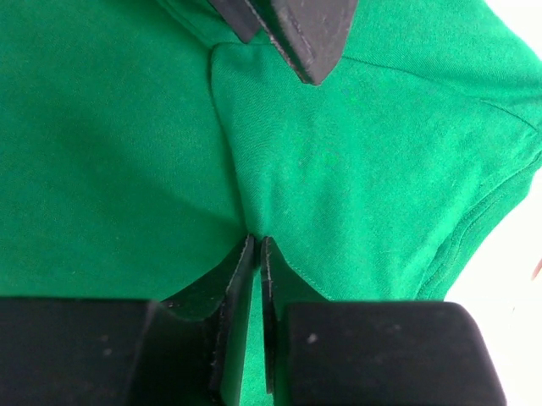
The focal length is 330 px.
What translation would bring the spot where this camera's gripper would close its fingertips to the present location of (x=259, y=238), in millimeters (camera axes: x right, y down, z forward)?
(1, -3, -3)

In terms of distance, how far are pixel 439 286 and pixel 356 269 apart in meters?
0.089

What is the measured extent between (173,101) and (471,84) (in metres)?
0.153

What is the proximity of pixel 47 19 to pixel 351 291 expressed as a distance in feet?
0.543

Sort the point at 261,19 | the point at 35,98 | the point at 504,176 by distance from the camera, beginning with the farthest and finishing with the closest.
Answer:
the point at 504,176 > the point at 35,98 > the point at 261,19

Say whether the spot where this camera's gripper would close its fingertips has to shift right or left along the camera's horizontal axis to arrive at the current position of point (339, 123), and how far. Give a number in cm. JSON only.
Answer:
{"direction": "right", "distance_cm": 3.7}

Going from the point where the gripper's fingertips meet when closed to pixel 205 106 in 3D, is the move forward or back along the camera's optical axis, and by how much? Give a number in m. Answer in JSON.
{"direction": "back", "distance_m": 0.025}

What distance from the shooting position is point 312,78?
3.83 inches

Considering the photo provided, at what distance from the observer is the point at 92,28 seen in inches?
4.02

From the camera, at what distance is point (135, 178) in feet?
0.402

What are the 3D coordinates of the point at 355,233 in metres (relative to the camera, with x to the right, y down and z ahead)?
(0.042, 0.012, 0.165)

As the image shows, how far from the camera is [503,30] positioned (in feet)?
0.567

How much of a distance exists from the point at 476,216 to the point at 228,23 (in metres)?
0.196

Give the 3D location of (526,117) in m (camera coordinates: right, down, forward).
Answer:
(0.147, -0.053, 0.189)

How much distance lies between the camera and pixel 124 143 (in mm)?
117

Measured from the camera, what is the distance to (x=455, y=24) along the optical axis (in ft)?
0.515

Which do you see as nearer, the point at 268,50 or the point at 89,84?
the point at 89,84

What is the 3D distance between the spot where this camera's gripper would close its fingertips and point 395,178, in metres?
0.082

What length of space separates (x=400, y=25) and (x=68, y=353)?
168 millimetres

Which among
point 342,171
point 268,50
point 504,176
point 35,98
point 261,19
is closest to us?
point 261,19

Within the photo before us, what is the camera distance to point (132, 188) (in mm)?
123

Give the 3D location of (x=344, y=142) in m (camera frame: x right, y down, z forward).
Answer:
(0.033, -0.030, 0.152)

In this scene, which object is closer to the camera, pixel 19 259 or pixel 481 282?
pixel 19 259

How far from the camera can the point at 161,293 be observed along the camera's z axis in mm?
140

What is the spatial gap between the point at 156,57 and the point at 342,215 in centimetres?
10.2

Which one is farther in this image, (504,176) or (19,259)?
(504,176)

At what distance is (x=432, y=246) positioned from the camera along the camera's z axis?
0.667 feet
